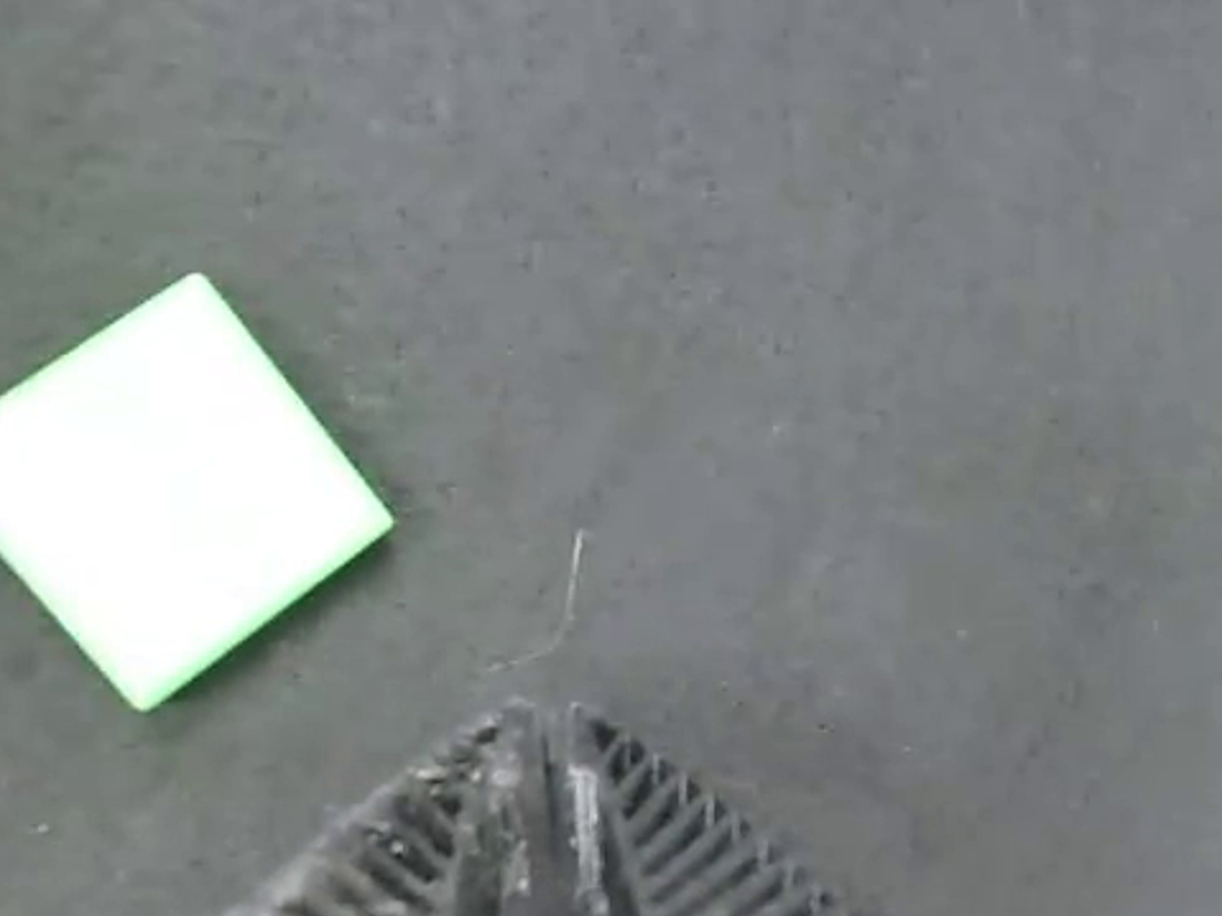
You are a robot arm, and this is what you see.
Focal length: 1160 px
Checking: how far is the green square at x=156, y=486 from my camera right now, in centimeters? Round it.
Maybe 13 cm.
How wide does the green square at x=156, y=486 measure, in centimeters? Round it.
4 cm wide.
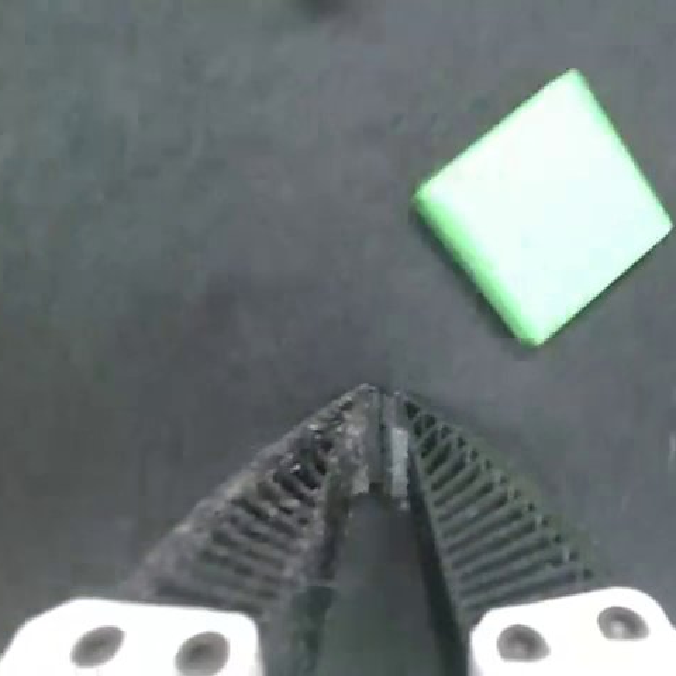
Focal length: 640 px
Checking: how far is the flat green square at x=545, y=204 from my camera right now, in centimeters? Round it.
Maybe 12 cm.
How wide does the flat green square at x=545, y=204 measure, in centimeters? Round it.
4 cm wide.
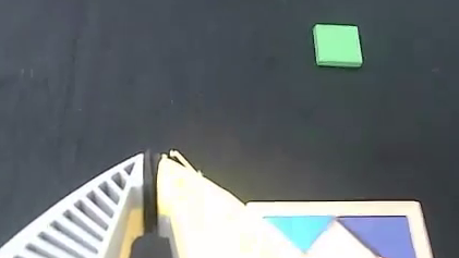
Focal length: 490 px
Checking: how far is the green square at x=338, y=44 from my camera right now, in centimeters? Round it.
Maybe 41 cm.
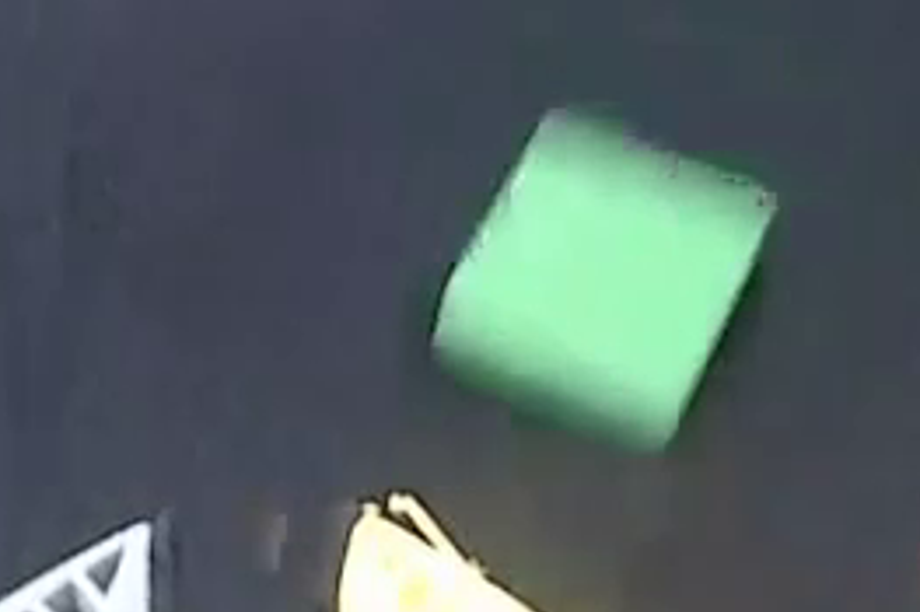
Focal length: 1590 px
Checking: how far is the green square at x=603, y=281 from my camera right now, in centimeters? Round it.
Maybe 22 cm.
